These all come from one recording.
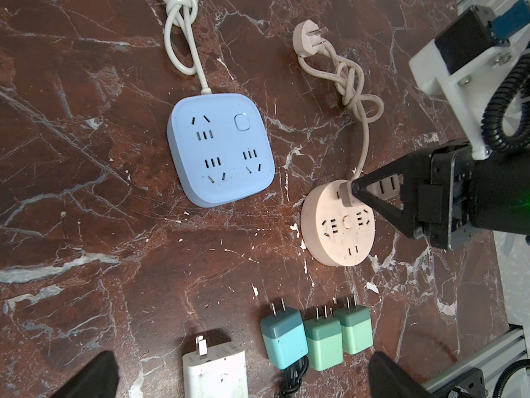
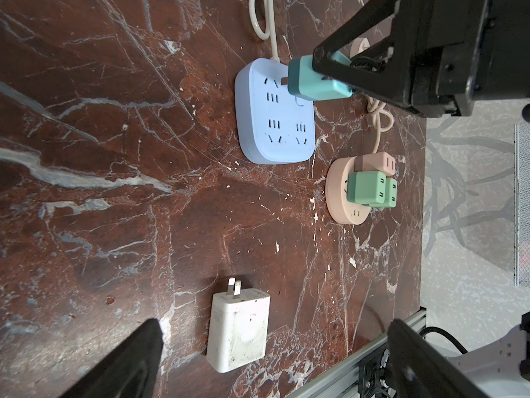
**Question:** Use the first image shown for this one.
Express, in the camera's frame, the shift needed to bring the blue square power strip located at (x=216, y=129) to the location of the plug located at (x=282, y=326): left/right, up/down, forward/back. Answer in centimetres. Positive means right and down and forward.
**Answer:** +6.6, +18.5, +1.6

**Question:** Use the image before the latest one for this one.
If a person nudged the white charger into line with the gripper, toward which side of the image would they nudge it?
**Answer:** right

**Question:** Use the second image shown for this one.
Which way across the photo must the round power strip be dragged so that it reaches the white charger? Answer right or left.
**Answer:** left

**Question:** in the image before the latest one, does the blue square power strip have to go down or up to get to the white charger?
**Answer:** down

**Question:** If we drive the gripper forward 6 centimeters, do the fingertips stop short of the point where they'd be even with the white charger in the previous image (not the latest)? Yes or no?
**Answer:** Yes

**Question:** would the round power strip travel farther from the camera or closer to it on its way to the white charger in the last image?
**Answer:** closer

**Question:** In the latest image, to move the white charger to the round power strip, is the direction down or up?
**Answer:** up

